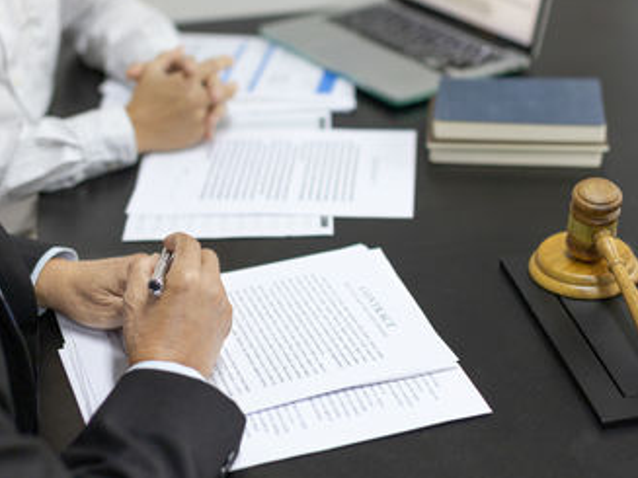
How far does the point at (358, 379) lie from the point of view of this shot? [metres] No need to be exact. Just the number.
1.1
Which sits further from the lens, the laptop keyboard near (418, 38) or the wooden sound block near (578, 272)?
laptop keyboard
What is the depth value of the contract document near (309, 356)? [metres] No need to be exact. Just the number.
1.2
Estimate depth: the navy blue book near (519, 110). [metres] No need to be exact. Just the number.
1.5
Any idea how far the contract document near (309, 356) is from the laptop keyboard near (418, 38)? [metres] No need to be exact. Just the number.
0.7
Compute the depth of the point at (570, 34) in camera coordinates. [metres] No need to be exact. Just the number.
1.8
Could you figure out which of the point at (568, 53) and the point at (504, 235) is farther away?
point at (568, 53)
